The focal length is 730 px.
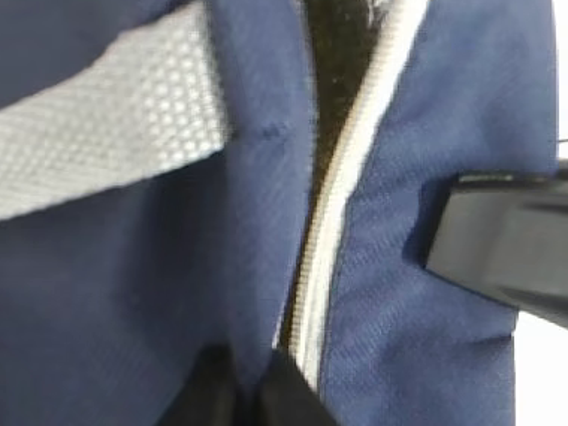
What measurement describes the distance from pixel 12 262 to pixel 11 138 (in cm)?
2.6

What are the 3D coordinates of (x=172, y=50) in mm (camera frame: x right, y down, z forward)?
(-16, -24, 107)

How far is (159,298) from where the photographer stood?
128mm

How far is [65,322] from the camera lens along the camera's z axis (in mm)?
130

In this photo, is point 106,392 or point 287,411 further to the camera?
point 106,392

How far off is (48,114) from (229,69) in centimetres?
3.0

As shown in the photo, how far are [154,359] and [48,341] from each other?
20mm

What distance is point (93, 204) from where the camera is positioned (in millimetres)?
125

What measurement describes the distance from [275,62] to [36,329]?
0.07 metres

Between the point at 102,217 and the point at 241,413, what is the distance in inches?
1.76

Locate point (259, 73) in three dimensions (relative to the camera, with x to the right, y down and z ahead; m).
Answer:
(-0.004, -0.020, 0.108)

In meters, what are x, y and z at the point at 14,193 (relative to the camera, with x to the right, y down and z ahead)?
(-0.044, -0.003, 0.118)

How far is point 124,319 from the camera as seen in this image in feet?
0.42

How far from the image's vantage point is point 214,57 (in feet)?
0.35

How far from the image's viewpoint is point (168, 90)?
0.11 m

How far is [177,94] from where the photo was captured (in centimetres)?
10.8

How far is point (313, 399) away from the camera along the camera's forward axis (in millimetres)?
98

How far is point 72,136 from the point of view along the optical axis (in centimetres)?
11.3

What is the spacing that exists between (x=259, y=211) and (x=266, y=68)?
21mm

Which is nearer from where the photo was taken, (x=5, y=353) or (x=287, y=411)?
(x=287, y=411)
